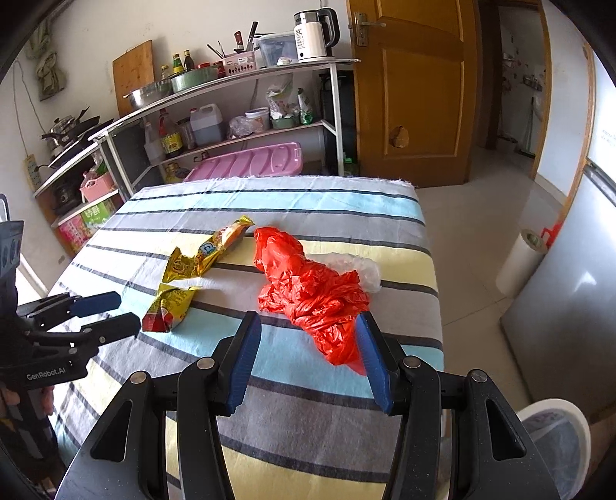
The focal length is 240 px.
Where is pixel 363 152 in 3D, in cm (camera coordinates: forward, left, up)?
(106.9, -28.2, 52.9)

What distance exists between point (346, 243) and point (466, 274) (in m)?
0.81

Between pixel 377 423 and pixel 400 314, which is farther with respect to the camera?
pixel 400 314

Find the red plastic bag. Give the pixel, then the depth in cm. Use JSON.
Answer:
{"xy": [308, 287], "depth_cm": 13.8}

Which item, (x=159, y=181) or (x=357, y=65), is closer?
(x=357, y=65)

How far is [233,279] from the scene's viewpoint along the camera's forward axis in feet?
0.73

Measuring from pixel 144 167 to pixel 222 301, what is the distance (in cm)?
123.8

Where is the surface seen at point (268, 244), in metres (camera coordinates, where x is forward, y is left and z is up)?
(0.172, 0.028, 0.010)

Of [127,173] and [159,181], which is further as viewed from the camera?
[159,181]

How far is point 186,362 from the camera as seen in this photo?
16.2cm

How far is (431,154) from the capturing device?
110.6 cm

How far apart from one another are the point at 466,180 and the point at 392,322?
1.61m

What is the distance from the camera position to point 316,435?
0.12 m

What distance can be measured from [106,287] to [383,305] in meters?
0.34

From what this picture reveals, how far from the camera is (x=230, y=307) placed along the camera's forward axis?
0.20 m

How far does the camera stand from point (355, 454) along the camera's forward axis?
0.11 m

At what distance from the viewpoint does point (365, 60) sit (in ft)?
2.43

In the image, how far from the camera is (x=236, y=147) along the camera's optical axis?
1.14 meters
